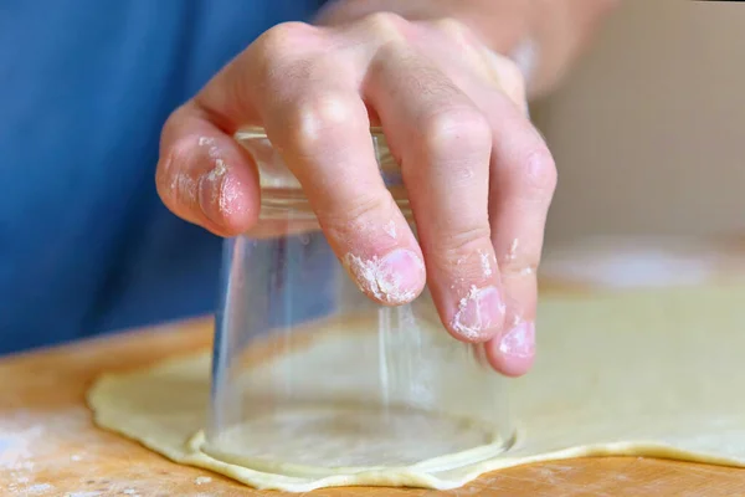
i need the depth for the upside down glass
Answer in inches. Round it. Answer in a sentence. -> The distance from the camera to the upside down glass comes out to 12 in.
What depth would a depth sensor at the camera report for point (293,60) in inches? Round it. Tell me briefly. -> The depth of point (293,60) is 11 in.
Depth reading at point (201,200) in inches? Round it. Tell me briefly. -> From the lens, point (201,200) is about 11 in away.
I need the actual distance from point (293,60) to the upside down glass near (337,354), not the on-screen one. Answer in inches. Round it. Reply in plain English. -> Straight-line distance, point (293,60) to the upside down glass near (337,354): 3 in.
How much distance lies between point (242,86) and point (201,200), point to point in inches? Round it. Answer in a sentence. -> A string stretched from point (242,86) to point (201,200) would measure 1 in.
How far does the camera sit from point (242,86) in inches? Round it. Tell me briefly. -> Looking through the camera, point (242,86) is about 11 in away.
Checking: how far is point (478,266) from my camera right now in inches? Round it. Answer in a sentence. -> In this image, the depth of point (478,266) is roughly 11 in.
